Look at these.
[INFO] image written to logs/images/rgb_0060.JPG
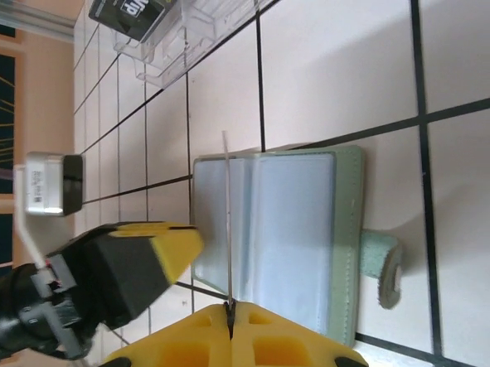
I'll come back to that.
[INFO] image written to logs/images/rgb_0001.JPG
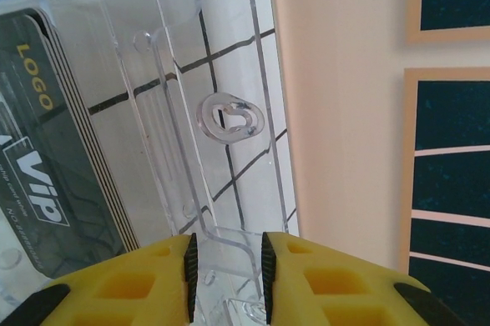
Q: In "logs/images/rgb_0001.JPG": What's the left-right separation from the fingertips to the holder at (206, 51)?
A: Should be 0.014 metres to the left.
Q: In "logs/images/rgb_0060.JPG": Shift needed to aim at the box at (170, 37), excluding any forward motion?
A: Slide 0.055 metres to the left and 0.074 metres up.
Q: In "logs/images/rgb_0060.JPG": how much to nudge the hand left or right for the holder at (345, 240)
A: That's 0.057 metres to the right.
